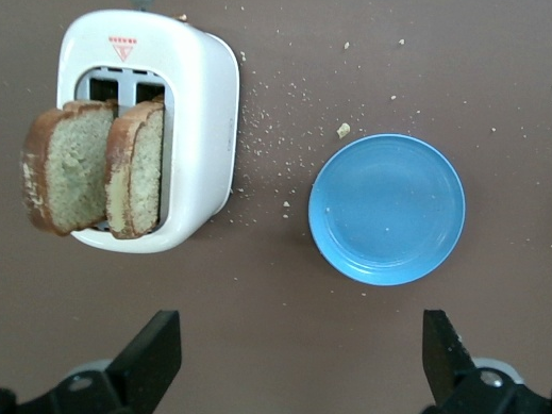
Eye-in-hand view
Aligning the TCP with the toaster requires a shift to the left.
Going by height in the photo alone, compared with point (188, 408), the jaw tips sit higher.
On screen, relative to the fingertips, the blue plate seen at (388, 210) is higher.
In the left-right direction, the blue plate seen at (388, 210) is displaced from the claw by 3.4 inches right.
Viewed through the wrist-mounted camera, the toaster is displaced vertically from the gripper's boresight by 3.4 inches up.
